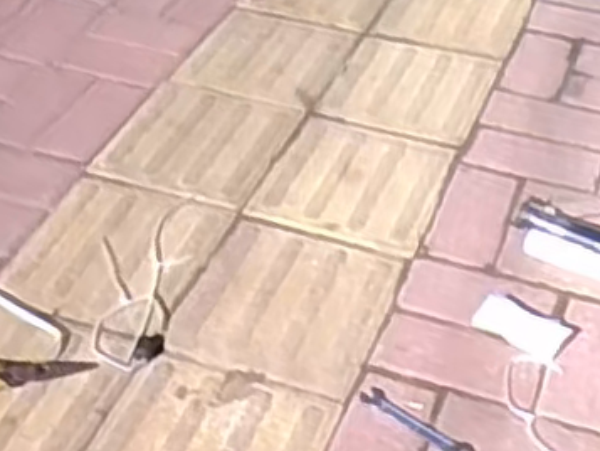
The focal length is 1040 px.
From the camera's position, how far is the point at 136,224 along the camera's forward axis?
4.503 ft

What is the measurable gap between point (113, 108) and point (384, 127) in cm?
40.0

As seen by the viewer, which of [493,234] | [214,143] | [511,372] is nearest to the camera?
[511,372]

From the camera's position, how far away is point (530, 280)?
1292 mm

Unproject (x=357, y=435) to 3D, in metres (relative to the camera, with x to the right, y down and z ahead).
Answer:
(0.063, 0.229, 1.143)

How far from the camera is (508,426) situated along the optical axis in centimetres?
114.6

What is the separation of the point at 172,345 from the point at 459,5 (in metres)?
0.821

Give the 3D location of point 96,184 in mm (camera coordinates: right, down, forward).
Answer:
(-275, -56, 1420)

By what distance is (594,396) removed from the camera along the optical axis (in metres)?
1.171

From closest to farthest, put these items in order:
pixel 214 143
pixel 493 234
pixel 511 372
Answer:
pixel 511 372 < pixel 493 234 < pixel 214 143

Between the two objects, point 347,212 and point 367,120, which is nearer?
point 347,212

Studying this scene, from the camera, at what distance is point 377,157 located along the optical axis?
1.459 m

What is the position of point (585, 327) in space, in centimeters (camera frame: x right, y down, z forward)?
(34.2, 12.2, 123.3)

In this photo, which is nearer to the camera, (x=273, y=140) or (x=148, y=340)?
(x=148, y=340)

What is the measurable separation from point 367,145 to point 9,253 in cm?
50.8

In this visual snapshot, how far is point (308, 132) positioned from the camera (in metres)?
1.499

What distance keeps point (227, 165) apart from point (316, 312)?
29.2cm

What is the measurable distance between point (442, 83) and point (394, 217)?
0.297 metres

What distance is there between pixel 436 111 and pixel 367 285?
1.166 ft

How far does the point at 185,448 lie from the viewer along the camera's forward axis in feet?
3.718

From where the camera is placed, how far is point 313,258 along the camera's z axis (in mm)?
1323

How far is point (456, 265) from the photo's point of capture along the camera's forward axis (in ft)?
4.329

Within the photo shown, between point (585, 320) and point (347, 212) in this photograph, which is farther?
point (347, 212)
